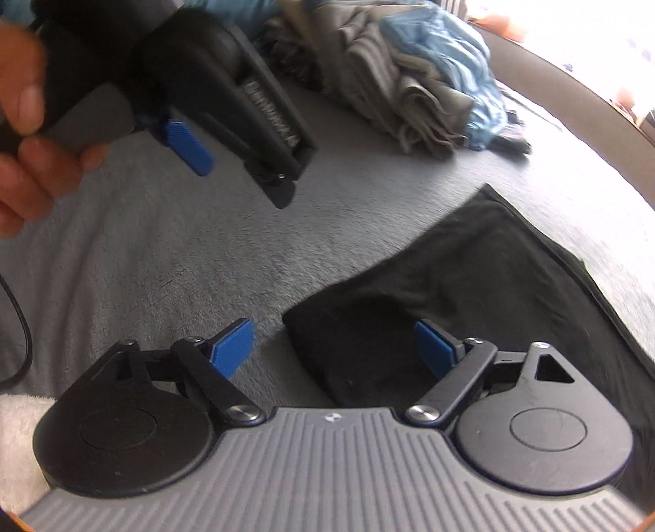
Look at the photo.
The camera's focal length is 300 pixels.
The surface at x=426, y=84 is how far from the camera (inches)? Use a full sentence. The estimated depth of the surface at x=426, y=84 from the camera is 13.5 inches.
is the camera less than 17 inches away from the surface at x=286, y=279 yes
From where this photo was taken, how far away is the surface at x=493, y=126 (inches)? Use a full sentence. The surface at x=493, y=126 sits 17.4 inches from the camera.
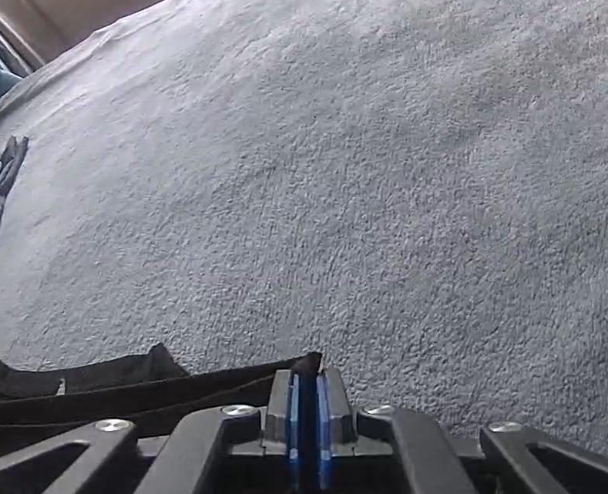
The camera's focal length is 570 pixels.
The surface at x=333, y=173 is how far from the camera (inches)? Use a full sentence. The estimated depth of the surface at x=333, y=173 from the camera is 13.4 inches.
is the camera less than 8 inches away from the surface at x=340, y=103 no
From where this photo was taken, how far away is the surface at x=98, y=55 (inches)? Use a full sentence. The surface at x=98, y=55 sits 32.5 inches from the camera.
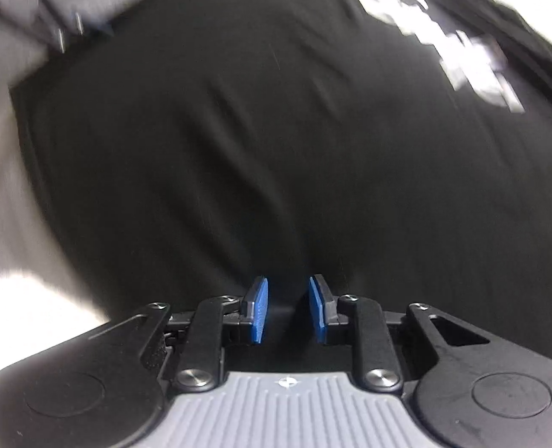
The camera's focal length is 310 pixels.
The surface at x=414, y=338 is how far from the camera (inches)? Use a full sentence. The estimated depth of the surface at x=414, y=338 from the camera is 3.0 inches.
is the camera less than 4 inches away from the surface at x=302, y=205 no
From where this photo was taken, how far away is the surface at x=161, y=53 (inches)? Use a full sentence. The surface at x=161, y=53 sits 7.8 inches from the camera.
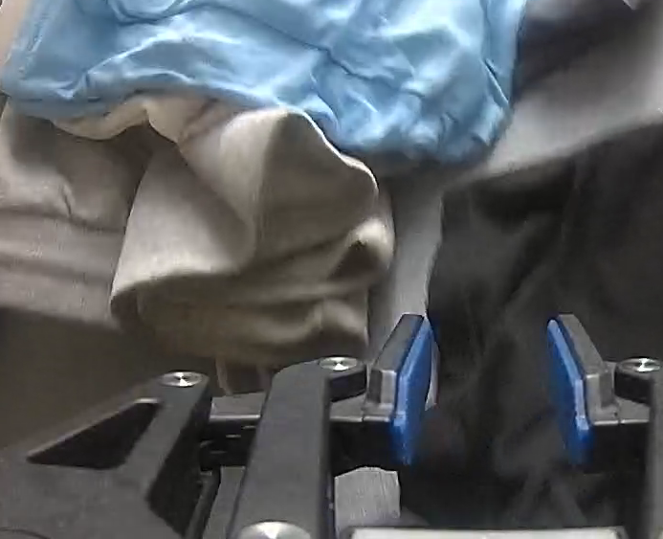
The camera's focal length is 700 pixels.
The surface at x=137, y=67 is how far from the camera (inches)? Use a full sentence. The estimated depth of the surface at x=137, y=67 from the camera is 12.0 inches.
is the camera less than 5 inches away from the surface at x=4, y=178 no
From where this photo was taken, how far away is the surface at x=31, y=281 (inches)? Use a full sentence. The surface at x=31, y=281 sits 12.7 inches from the camera.
